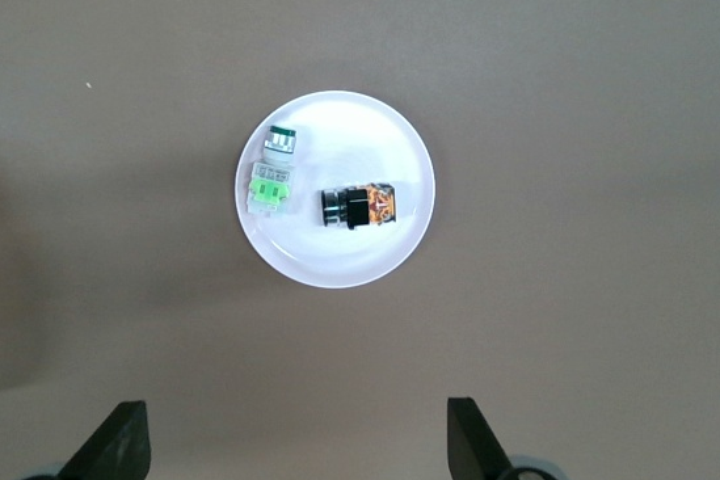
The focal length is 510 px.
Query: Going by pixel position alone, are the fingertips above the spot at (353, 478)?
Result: Yes.
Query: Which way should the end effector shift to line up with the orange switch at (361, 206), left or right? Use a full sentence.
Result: To grasp the orange switch at (361, 206), the jaws have to slide right.
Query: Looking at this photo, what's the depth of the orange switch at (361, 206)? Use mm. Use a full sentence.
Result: The orange switch at (361, 206) appears at a camera distance of 461 millimeters.
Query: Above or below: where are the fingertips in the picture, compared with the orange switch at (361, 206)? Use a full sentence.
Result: The fingertips appear below the orange switch at (361, 206) in the picture.
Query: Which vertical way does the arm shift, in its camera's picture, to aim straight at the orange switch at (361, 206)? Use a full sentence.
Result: To point straight at the orange switch at (361, 206), the robot's hand shifts in its camera picture up.
